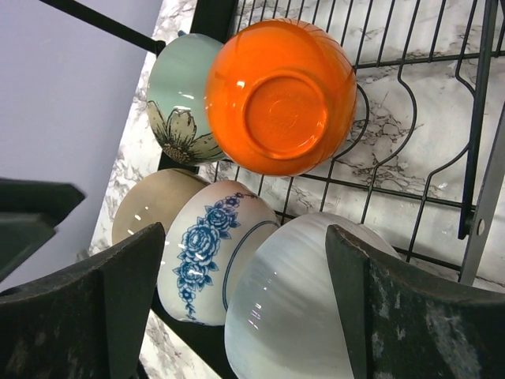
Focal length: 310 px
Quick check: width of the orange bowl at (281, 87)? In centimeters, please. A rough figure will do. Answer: 10
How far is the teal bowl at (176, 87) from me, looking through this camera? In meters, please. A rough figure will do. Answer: 0.24
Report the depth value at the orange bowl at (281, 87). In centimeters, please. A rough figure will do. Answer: 18
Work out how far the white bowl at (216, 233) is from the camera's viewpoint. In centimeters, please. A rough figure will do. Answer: 20
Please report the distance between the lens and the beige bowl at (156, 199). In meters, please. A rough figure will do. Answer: 0.26
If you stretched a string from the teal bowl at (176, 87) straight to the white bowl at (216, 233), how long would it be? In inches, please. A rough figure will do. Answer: 5
